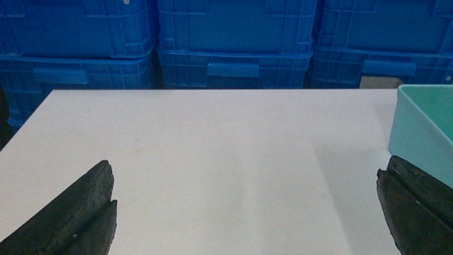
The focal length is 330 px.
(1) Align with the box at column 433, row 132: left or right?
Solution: The box at column 433, row 132? right.
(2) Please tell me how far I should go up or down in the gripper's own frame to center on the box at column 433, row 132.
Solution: Move the gripper 153 mm down.
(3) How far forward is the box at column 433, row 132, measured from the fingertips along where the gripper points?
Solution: About 210 mm, forward only.
